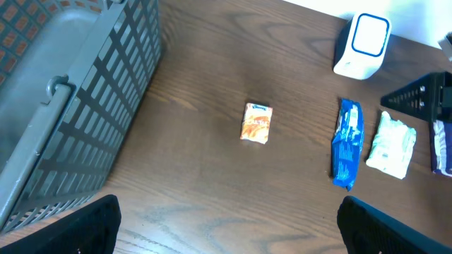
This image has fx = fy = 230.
Q1. What size is the blue packet along its longest edge in millimetres?
A1. 183 millimetres.

Q2. How much jaw opening does the white barcode scanner require in millimetres?
A2. 105 millimetres.

Q3. Estimate the camera's range to the white barcode scanner. I need it in millimetres.
A3. 487 millimetres.

Q4. More than 30 millimetres wide: is that true of the blue packet? Write 1 for yes and 0 for no.
A4. 1

Q5. What distance separates the blue packet from the camera in millimetres?
A5. 475 millimetres.

